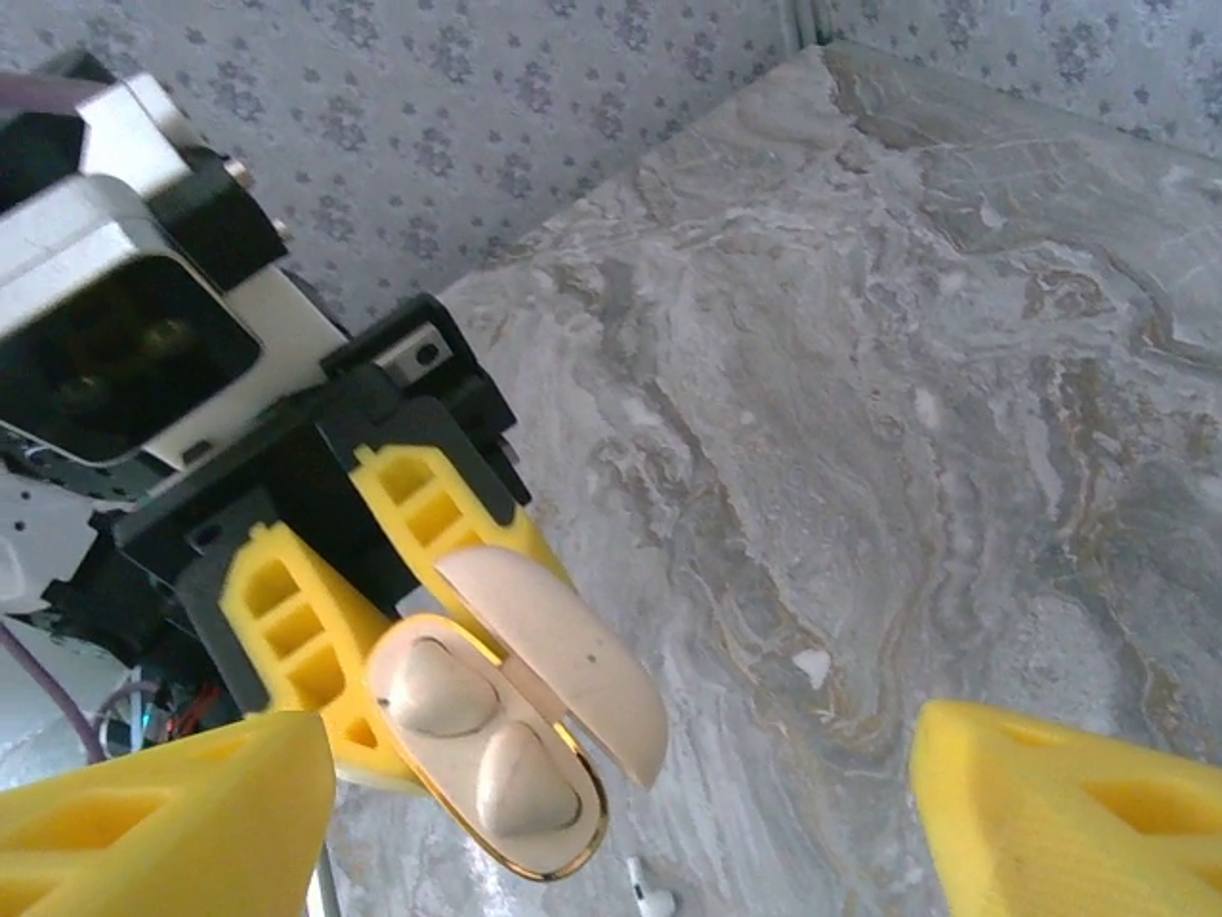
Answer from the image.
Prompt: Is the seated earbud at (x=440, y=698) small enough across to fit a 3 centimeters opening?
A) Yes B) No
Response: A

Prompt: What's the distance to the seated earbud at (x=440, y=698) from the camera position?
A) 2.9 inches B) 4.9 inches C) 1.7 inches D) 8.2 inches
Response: B

